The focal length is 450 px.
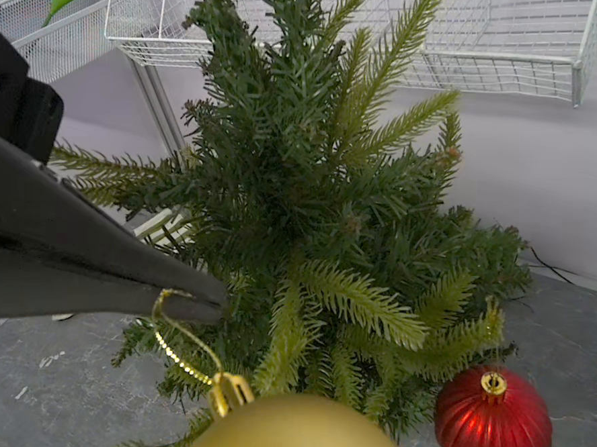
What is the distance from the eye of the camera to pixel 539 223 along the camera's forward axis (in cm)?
56.1

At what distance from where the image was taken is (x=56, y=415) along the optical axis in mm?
553

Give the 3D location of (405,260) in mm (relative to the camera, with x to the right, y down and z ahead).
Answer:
(64, 22, 273)

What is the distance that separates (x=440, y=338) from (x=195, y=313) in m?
0.143

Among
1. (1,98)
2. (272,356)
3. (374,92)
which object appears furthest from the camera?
(374,92)

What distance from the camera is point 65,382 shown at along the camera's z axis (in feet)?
1.940

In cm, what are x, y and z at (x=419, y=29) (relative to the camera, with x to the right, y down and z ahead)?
(6.7, -9.9, 26.5)

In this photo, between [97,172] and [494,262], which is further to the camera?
[494,262]

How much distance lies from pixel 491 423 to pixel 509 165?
400 mm

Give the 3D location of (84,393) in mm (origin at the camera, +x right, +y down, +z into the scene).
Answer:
(-284, 211, 571)

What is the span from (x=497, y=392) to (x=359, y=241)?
0.321 feet

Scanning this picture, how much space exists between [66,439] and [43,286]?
1.739ft

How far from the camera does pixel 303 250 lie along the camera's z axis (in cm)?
25.9

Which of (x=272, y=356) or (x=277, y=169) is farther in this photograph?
(x=277, y=169)

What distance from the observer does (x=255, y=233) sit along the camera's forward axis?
272 millimetres

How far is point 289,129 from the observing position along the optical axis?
0.224 meters

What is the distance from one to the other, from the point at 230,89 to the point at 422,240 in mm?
136

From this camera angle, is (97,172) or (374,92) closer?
(97,172)

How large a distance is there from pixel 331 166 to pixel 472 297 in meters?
0.108

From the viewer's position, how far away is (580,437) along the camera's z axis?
41.1cm

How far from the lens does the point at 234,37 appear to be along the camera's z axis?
218 millimetres

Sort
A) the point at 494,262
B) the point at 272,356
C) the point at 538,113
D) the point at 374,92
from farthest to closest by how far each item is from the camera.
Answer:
the point at 538,113, the point at 374,92, the point at 494,262, the point at 272,356

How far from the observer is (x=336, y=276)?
22.2cm
